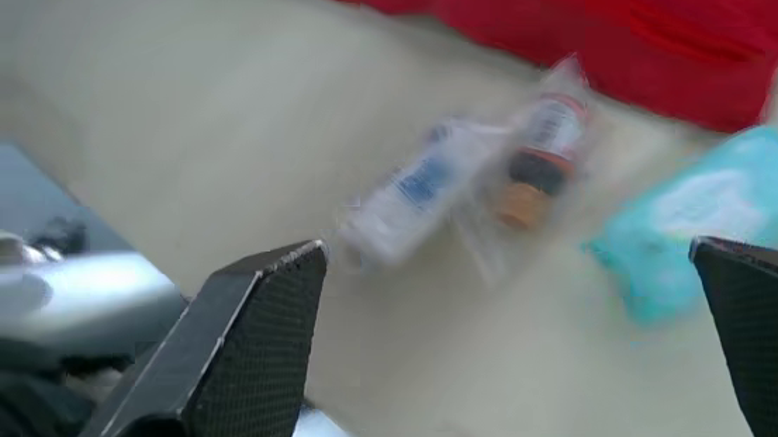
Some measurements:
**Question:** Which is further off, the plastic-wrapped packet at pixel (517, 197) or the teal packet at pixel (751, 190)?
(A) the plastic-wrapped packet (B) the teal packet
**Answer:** (A)

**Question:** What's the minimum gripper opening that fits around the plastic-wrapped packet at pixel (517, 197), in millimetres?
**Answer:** 31 mm.

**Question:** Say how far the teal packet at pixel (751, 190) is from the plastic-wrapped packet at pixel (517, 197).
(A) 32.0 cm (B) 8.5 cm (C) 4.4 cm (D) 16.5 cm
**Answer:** (B)

